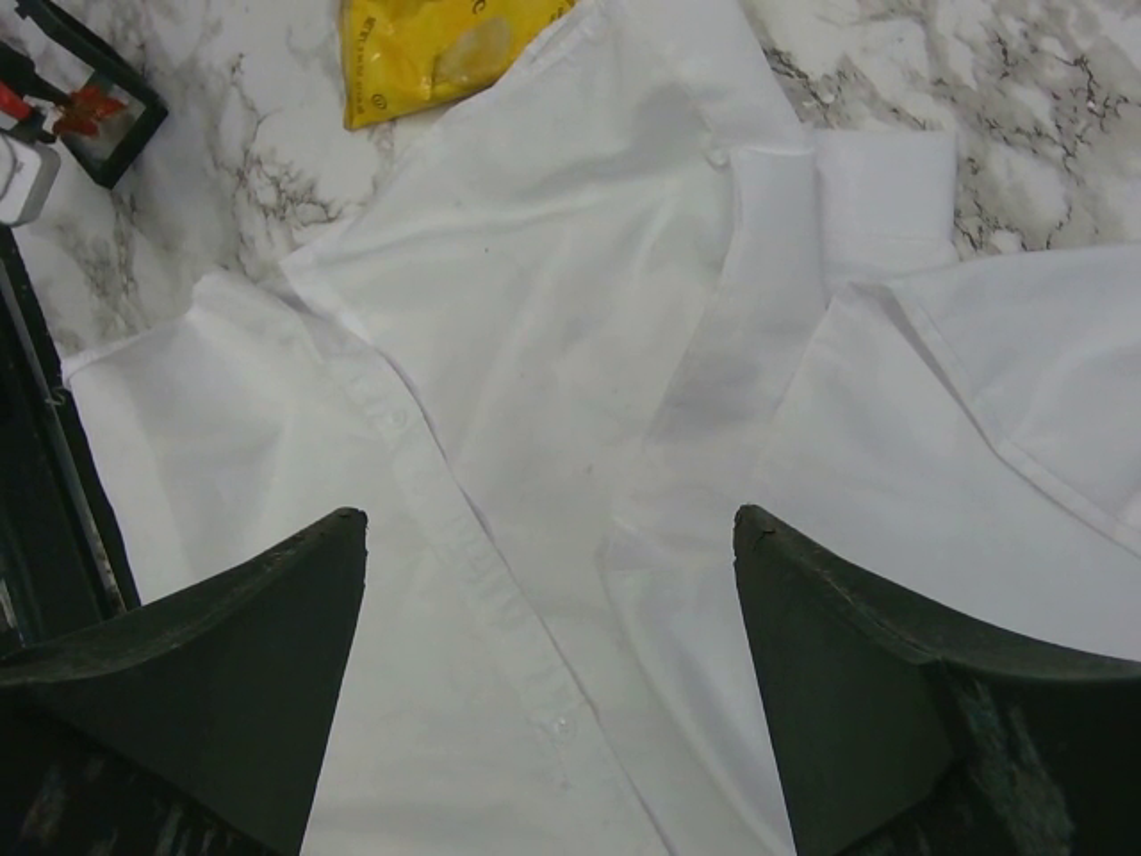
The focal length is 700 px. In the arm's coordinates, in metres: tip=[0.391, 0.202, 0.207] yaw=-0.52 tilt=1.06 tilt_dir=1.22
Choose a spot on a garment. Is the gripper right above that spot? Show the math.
Garment: pixel (535, 320)
Where the gripper would land: (673, 534)
Gap right in the picture ≈ -0.069 m
Gap up in the picture ≈ 0.109 m
Picture right, in the arm's axes = (cos(yaw), sin(yaw)) = (cos(-0.52), sin(-0.52)) = (0.868, -0.497)
Picture up, in the arm's axes = (-sin(yaw), cos(yaw)) = (0.497, 0.868)
Move = gap right × picture right + gap up × picture up = -0.069 × (0.868, -0.497) + 0.109 × (0.497, 0.868) = (-0.006, 0.129) m
Goal = tip + move = (0.391, 0.202) + (-0.006, 0.129) = (0.385, 0.331) m
Length of the move = √((-0.006)² + 0.129²) = 0.129 m
Lined up (within 0.02 m)? 0.129 ≥ 0.02, so no
